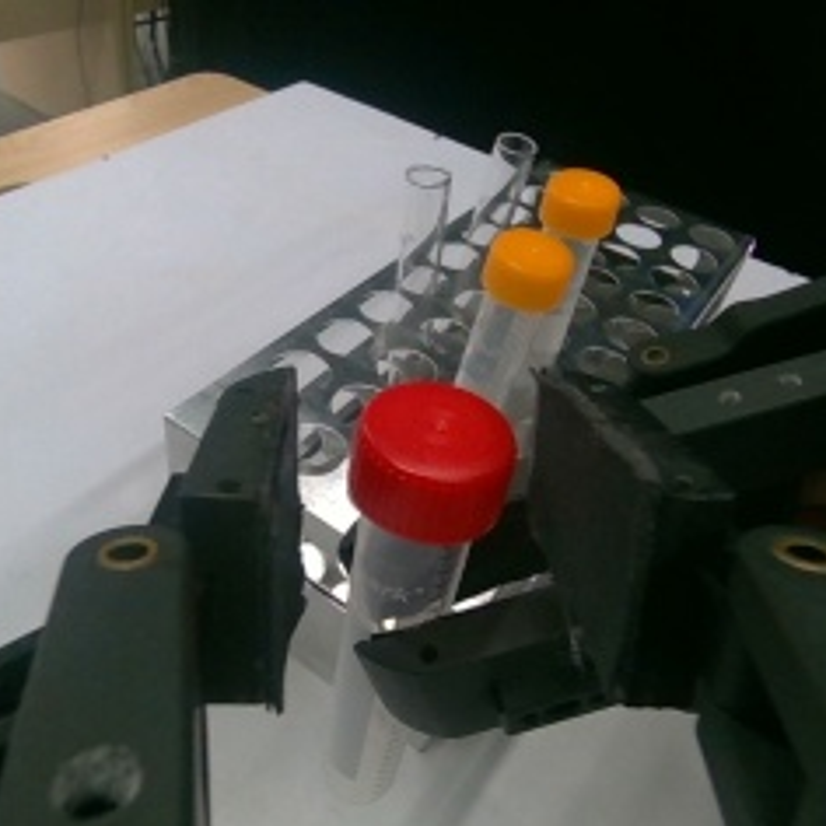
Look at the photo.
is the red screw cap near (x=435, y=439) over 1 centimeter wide yes
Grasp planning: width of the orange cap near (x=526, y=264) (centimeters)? 2 centimeters
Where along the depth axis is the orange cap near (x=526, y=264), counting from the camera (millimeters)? 180 millimeters
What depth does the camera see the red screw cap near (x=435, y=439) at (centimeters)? 10 centimeters
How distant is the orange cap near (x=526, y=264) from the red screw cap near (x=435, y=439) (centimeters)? 10 centimeters
